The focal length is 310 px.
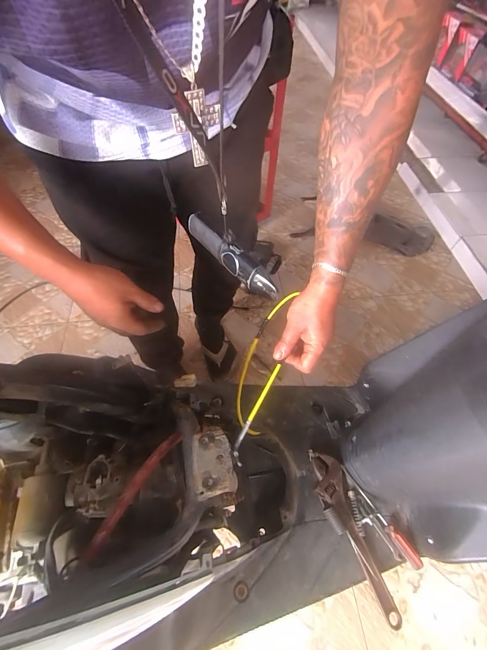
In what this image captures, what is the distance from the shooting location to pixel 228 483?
0.38 metres

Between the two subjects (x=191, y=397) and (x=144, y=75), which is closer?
(x=144, y=75)

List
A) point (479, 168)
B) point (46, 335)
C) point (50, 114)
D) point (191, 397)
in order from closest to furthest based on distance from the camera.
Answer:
point (50, 114) → point (191, 397) → point (46, 335) → point (479, 168)

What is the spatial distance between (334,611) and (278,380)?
0.57 m

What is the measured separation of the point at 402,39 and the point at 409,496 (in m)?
0.65

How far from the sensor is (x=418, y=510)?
0.58 metres

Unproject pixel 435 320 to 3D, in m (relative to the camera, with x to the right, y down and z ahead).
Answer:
(0.719, -0.016, 1.150)

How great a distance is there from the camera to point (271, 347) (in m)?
1.07

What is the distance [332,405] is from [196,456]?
17.30 inches

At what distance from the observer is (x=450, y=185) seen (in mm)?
1759

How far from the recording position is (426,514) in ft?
1.82

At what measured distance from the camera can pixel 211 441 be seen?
0.40 m

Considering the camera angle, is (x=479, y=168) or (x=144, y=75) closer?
(x=144, y=75)

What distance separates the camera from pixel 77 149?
401mm

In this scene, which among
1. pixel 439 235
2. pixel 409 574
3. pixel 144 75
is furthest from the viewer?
pixel 439 235

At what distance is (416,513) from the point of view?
1.926 feet

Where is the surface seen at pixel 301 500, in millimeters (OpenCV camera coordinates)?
(116, 348, 609)

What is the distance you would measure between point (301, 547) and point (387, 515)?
0.19m

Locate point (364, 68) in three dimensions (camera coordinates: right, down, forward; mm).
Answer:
(113, -239, 285)

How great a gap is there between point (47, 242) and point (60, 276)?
39 millimetres

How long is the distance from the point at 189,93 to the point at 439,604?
1.05 metres

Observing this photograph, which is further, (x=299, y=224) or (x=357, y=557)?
(x=299, y=224)

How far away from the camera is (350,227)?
1.213ft
